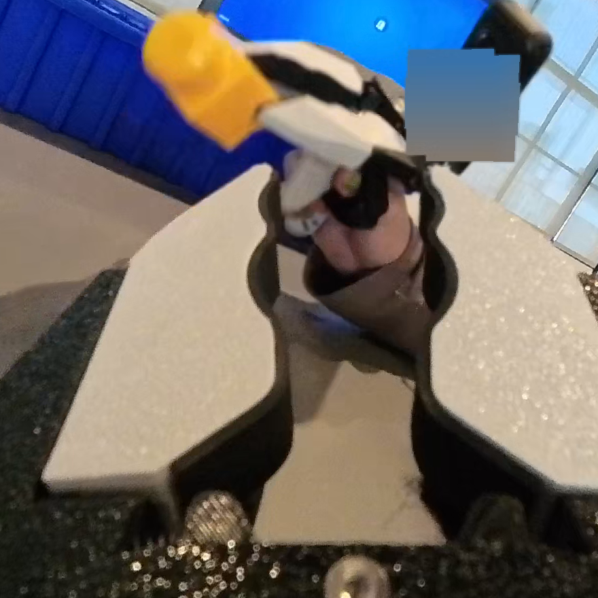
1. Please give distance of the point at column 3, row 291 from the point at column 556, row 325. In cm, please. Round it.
22 centimeters
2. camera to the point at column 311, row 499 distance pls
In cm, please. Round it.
22 centimeters
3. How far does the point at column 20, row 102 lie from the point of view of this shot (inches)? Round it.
16 inches
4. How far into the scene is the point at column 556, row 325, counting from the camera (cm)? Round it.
8 centimeters
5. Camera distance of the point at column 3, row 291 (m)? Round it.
0.24 meters
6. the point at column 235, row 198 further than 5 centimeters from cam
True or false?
true
